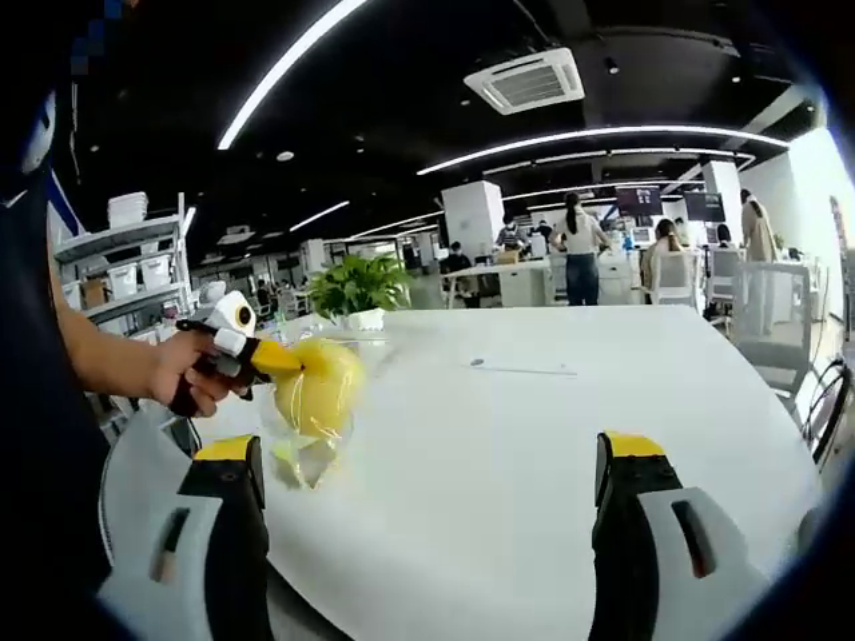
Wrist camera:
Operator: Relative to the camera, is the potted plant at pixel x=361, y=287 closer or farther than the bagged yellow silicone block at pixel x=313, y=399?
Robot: farther
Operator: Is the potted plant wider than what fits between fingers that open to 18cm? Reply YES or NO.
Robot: YES
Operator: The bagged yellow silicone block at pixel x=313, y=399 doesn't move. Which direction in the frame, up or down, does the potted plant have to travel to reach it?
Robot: down
